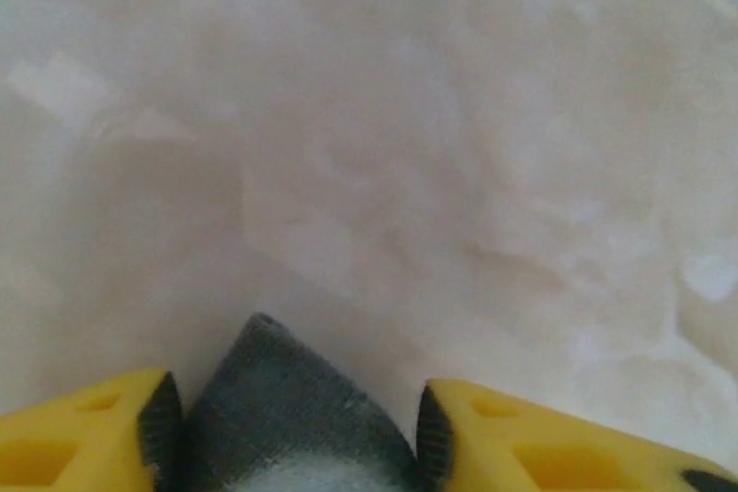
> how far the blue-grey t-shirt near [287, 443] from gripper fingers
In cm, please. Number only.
1.2
